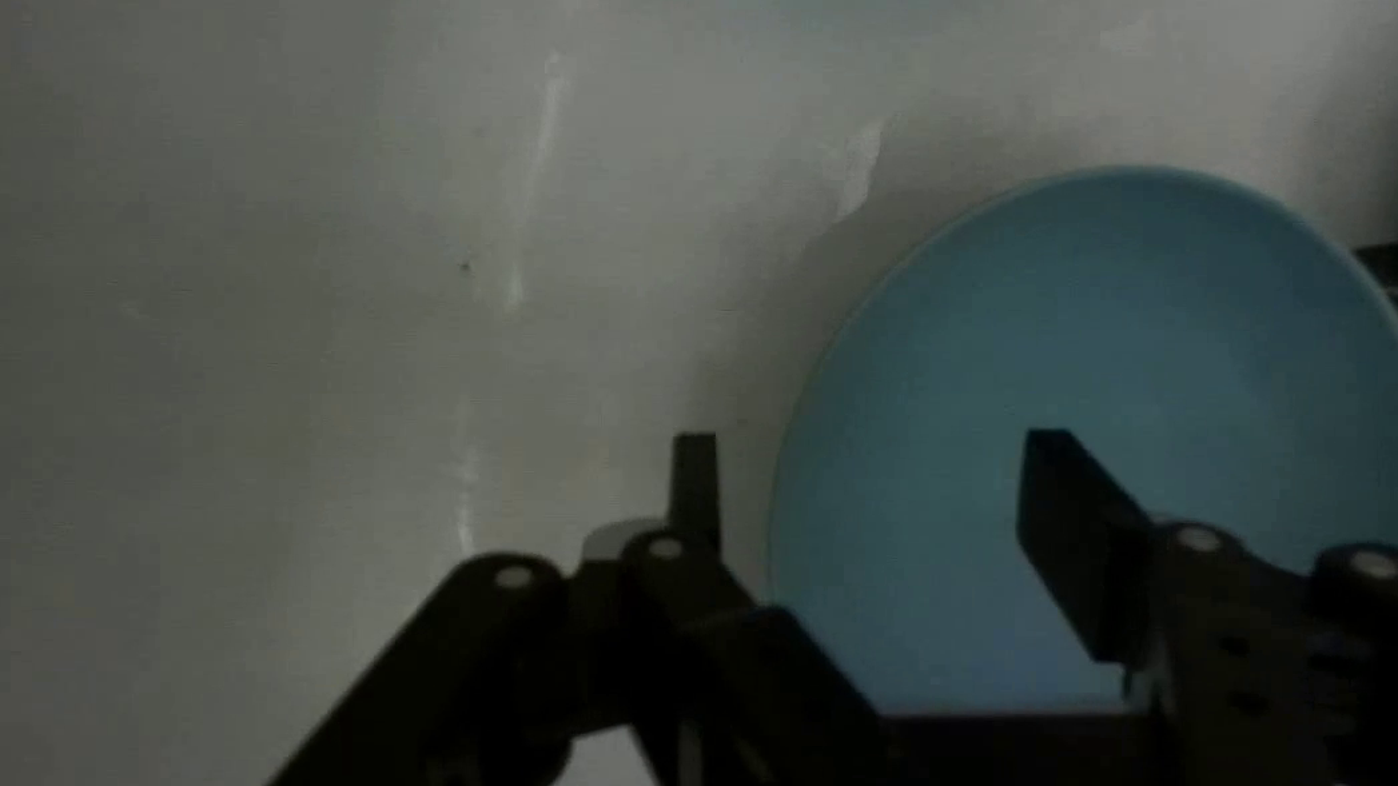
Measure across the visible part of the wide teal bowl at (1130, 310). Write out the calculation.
Real size ≈ 14.0 cm
Opposite edges: (772, 592), (1382, 295)
Apparent size = √((1382 - 772)² + (592 - 295)²) = 678 px
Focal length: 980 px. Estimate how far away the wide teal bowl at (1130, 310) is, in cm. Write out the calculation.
Depth = focal length × real size / apparent size = 980 × 14.0 / 678 = 20.2 cm
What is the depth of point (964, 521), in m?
0.225
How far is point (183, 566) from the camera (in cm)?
21.8
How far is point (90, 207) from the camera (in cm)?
20.4
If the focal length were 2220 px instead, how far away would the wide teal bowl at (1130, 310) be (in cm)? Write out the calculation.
Depth = focal length × real size / apparent size = 2220 × 14.0 / 678 = 45.8 cm
